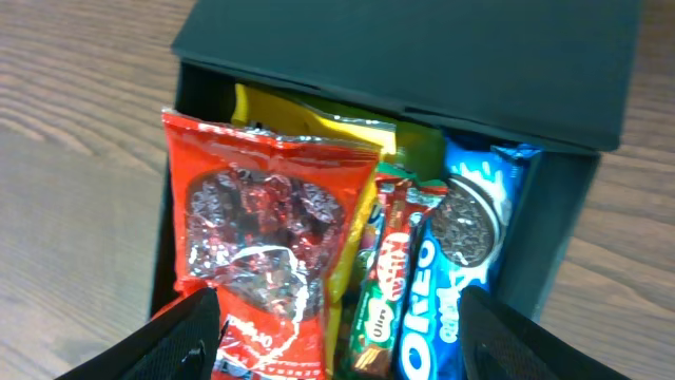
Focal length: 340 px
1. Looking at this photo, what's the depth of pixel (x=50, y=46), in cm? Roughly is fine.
31 cm
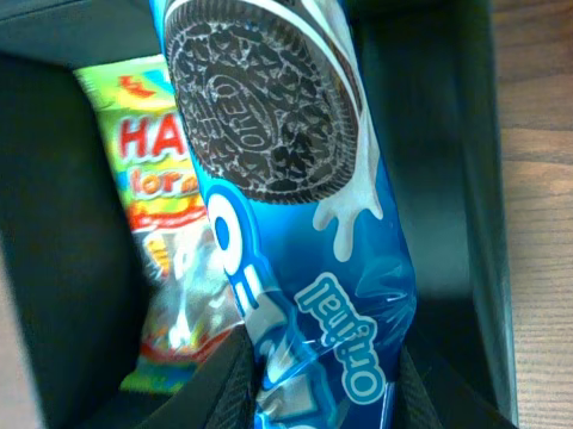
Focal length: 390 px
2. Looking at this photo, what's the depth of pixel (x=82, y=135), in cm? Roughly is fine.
21 cm
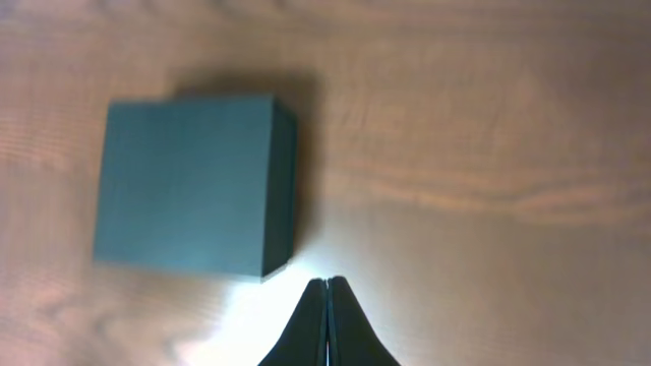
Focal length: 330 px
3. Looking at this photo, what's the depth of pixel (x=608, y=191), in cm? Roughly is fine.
33 cm
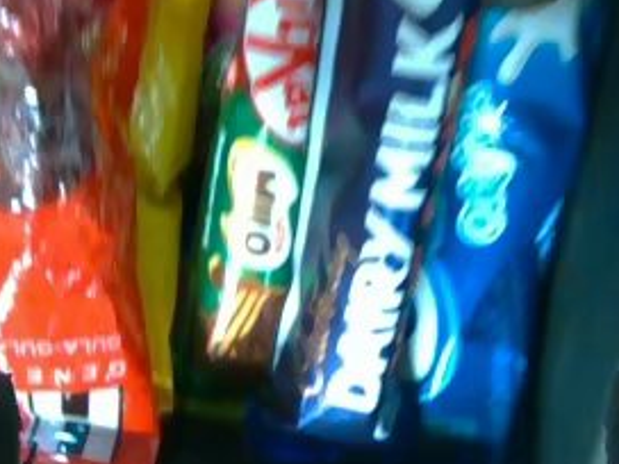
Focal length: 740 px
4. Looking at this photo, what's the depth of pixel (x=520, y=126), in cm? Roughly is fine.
14 cm
